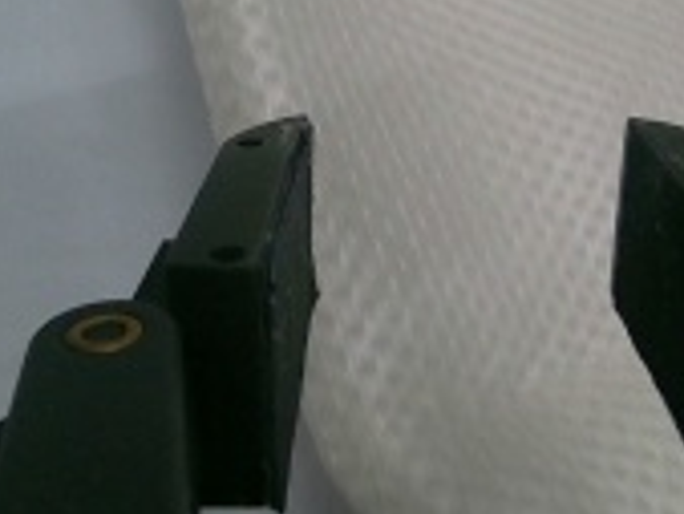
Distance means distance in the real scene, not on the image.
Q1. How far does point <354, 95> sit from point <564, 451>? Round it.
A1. about 8 centimetres

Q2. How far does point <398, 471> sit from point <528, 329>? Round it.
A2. about 5 centimetres

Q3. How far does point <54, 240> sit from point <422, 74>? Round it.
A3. about 8 centimetres

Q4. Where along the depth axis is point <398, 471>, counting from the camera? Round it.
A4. about 14 centimetres

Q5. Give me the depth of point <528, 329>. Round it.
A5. about 17 centimetres

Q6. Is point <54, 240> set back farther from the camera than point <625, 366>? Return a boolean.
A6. false

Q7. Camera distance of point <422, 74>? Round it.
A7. about 17 centimetres

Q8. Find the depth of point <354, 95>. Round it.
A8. about 17 centimetres

